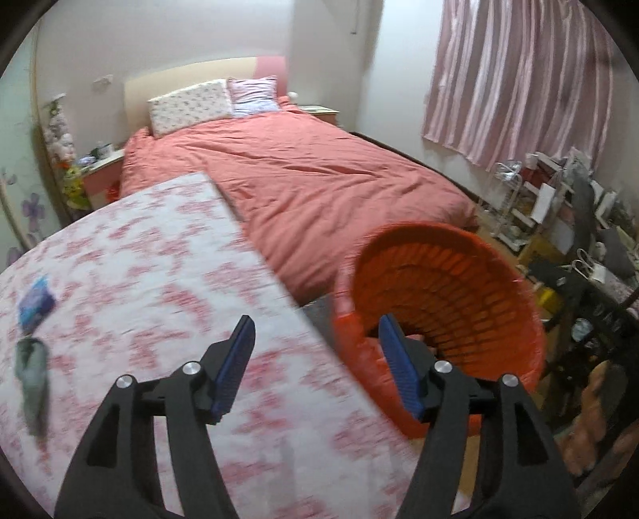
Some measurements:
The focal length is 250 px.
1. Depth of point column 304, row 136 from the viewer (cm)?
132.9 cm
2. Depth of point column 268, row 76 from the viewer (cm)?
173.2 cm
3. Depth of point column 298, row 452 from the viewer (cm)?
12.0 cm
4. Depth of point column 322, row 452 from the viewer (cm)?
12.1 cm
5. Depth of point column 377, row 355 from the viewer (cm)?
18.5 cm
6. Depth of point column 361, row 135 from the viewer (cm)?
282.3 cm
